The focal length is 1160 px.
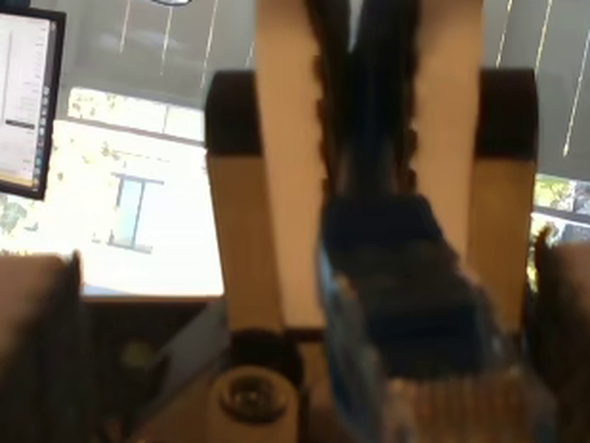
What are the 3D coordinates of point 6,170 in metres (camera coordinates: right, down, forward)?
(-0.528, -0.092, 2.158)

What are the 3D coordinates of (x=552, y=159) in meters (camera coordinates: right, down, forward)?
(0.571, -0.137, 2.572)

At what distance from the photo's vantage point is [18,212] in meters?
2.73

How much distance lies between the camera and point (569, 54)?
8.392 ft

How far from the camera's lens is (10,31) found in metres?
2.16

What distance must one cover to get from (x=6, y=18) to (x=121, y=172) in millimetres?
590

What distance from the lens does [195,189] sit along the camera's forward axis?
2.62m

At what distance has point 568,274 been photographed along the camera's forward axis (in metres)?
0.12

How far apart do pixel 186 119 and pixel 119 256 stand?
35.0 centimetres

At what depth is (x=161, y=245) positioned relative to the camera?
2642 mm

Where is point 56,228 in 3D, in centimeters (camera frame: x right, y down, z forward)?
(-55.4, 1.6, 272.1)

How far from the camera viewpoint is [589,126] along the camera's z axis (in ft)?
8.35

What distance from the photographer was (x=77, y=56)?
2.72 m

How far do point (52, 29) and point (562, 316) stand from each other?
2.10 m

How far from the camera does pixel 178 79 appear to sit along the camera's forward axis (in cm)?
265.6

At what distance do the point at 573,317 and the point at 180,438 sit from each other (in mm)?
66

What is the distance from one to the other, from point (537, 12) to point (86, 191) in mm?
1094
